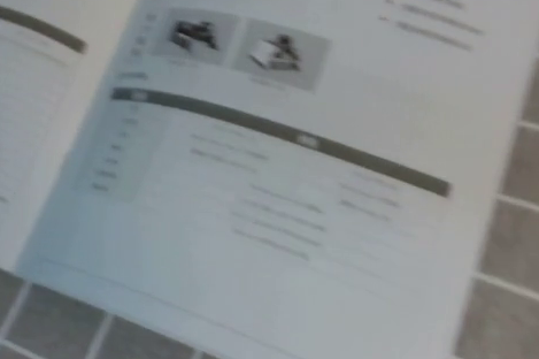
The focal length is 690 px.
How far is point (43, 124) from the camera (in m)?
0.386
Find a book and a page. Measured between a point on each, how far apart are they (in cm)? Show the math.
Book: at (254, 169), depth: about 34.9 cm
Page: at (275, 192), depth: about 34.4 cm
Gap across the image: about 1.6 cm
Depth gap = 34.9 - 34.4 = 0.5 cm
Distance = sqrt(gap across the image^2 + depth gap^2) = sqrt(1.6^2 + 0.5^2) = 1.7 cm
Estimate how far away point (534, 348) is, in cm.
30.4
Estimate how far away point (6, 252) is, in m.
0.367
